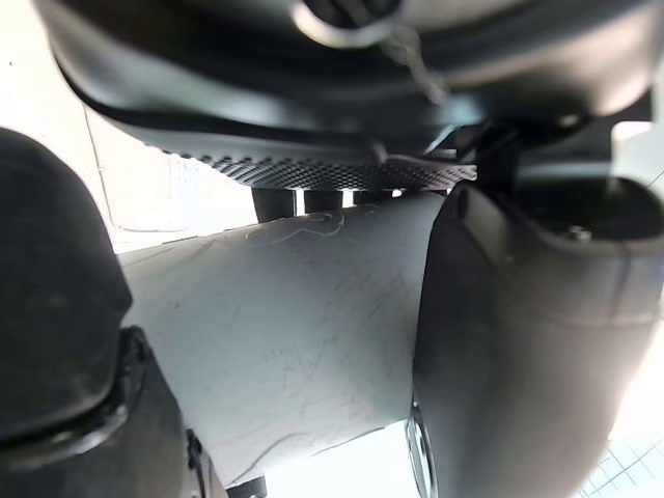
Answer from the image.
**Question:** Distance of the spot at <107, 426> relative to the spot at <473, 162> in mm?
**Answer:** Close to 76 millimeters.

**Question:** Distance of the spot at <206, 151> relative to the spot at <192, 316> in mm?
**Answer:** Close to 38 millimeters.

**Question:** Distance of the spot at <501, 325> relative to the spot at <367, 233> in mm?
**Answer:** Close to 46 millimeters.

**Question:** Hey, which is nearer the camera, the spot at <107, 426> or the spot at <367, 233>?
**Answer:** The spot at <107, 426>, it seems.

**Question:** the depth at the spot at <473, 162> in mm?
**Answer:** Maybe 65 millimeters.

